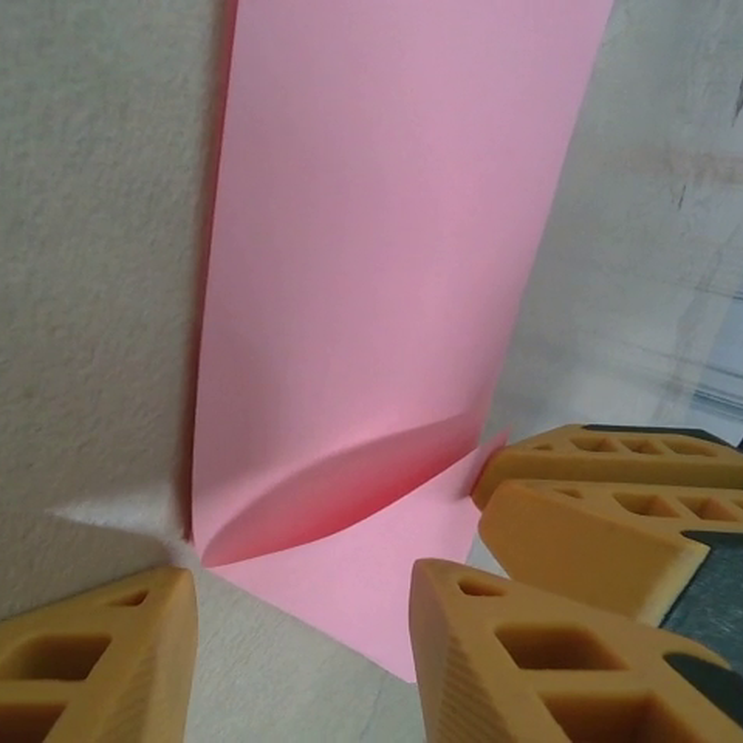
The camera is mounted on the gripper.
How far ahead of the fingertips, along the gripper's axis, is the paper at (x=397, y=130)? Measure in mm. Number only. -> 36
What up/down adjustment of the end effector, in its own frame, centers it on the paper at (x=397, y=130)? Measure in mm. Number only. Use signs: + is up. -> 64
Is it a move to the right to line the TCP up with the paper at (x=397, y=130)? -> Yes
